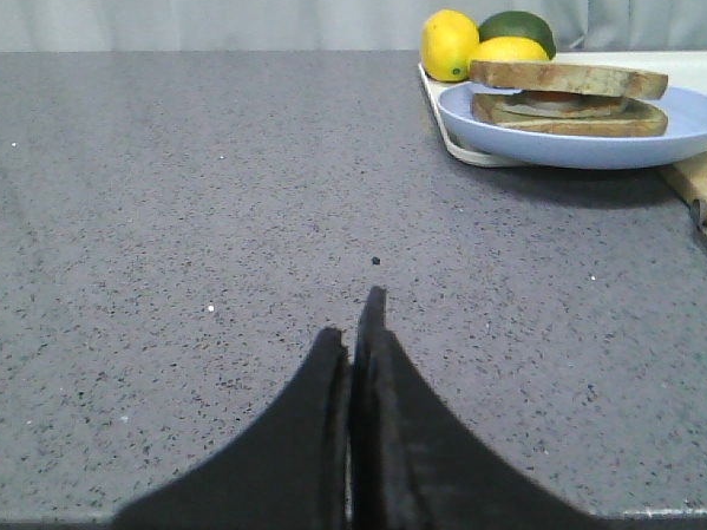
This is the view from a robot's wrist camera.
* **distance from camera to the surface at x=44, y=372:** 29.2 centimeters
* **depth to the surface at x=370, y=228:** 39.8 centimeters
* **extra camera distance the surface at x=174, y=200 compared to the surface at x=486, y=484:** 36.6 centimeters
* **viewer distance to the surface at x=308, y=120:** 55.9 centimeters
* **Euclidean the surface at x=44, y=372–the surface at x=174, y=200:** 17.5 centimeters
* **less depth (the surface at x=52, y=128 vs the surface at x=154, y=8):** the surface at x=52, y=128
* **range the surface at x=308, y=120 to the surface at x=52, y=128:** 24.1 centimeters
